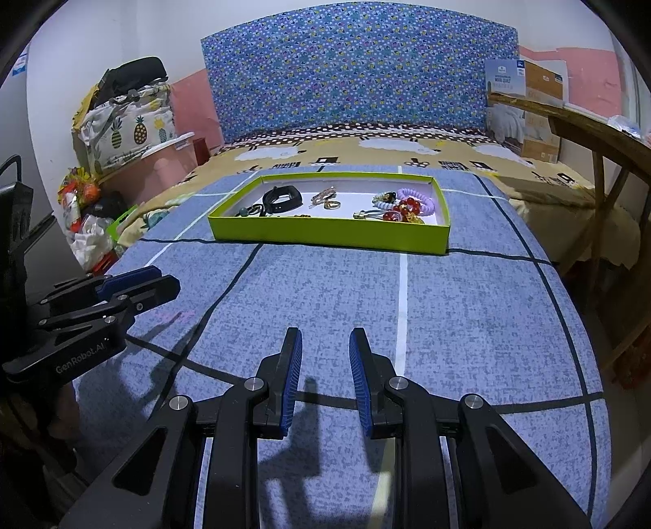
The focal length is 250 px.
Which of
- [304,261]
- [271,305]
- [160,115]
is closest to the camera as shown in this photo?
[271,305]

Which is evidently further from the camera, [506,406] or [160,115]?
[160,115]

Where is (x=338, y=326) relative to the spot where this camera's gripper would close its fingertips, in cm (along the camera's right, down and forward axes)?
(1.0, 0.3, 5.1)

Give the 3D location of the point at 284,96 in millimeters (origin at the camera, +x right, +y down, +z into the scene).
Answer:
(-233, -1041, 1200)

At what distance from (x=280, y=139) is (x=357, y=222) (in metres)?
1.183

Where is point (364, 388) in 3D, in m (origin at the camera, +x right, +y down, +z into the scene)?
(0.014, 0.040, 0.079)

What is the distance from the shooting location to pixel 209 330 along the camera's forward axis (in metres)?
0.185

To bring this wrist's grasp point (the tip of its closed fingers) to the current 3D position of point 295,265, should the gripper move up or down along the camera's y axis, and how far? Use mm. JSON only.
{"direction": "up", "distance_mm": 44}

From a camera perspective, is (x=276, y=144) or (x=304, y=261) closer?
(x=304, y=261)

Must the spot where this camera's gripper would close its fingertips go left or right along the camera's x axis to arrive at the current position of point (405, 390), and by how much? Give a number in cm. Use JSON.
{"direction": "right", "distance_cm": 2.5}

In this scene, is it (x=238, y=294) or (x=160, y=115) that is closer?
(x=238, y=294)

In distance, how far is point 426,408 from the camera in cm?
6.3

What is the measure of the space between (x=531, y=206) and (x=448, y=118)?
3.343ft

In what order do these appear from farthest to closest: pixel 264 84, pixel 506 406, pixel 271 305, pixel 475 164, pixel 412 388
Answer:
pixel 264 84
pixel 475 164
pixel 271 305
pixel 506 406
pixel 412 388

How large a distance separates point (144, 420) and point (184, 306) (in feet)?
0.383

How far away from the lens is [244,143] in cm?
126.4

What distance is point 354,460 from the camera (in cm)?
10.5

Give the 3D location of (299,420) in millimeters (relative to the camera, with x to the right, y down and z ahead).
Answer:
(-14, 85, 127)

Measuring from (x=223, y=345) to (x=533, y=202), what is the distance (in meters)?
0.723

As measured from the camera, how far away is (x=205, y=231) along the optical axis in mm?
328

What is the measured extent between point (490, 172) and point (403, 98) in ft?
2.757

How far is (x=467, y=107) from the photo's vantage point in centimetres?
104.8

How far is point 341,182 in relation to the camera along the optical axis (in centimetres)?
36.2

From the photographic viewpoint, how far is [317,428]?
12.2 centimetres

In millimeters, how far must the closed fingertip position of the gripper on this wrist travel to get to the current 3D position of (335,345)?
43

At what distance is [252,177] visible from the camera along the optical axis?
0.501 meters

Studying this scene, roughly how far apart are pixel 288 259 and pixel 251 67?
1524 mm
